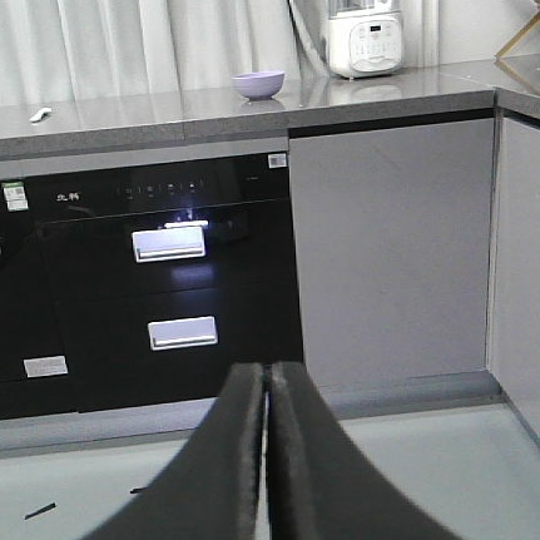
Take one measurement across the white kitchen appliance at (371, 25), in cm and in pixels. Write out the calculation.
Real size ≈ 20.6 cm
Edge pixels: (328, 25), (401, 25)
Size in pixels = 401 - 328 = 73 px
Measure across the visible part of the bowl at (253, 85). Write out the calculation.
Real size ≈ 11.7 cm
Edge pixels: (235, 88), (282, 82)
Size in pixels = sqrt((282 - 235)^2 + (88 - 82)^2) = 47 px
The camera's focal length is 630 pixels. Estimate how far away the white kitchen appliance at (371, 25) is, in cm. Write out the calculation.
Depth = focal length * real size / size in pixels = 630 * 20.6 / 73 = 177.8 cm
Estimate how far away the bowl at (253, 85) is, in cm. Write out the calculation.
Depth = focal length * real size / size in pixels = 630 * 11.7 / 47 = 156.8 cm
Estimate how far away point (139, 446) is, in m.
1.656
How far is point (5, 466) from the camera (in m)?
1.628
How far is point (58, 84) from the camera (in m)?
1.951
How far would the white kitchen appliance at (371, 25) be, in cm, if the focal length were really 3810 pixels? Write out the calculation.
Depth = focal length * real size / size in pixels = 3810 * 20.6 / 73 = 1075.2 cm
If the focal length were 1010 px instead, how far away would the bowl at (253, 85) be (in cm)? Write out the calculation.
Depth = focal length * real size / size in pixels = 1010 * 11.7 / 47 = 251.4 cm
